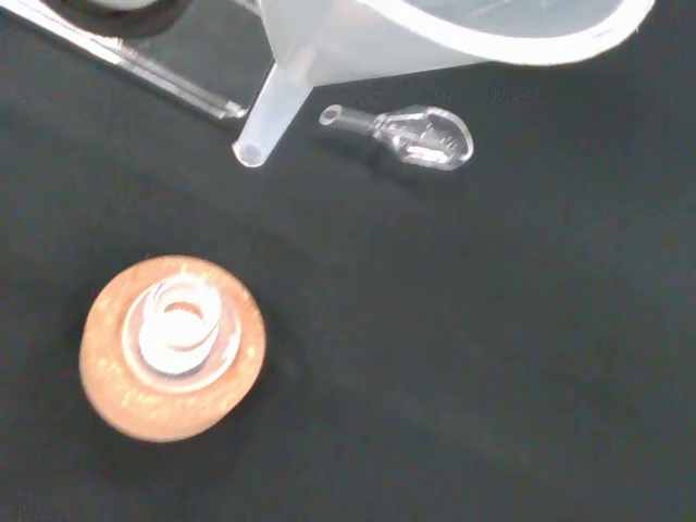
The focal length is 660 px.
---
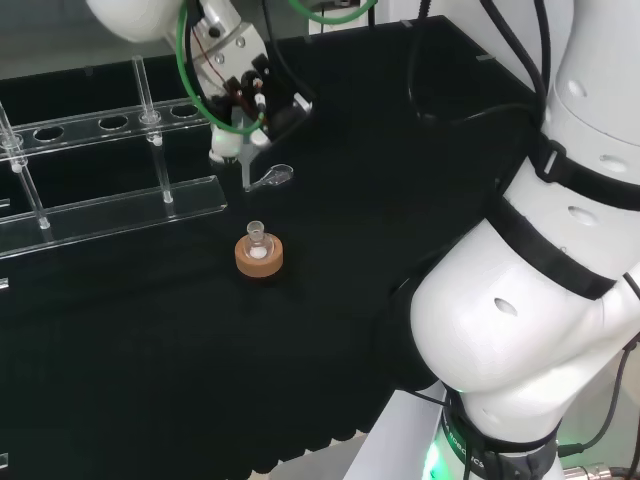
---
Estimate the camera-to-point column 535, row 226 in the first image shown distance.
Approximately 464 mm.
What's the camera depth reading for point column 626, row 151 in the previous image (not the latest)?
Approximately 542 mm.
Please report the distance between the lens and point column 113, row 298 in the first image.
Approximately 295 mm.
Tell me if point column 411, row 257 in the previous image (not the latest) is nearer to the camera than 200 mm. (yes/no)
No.
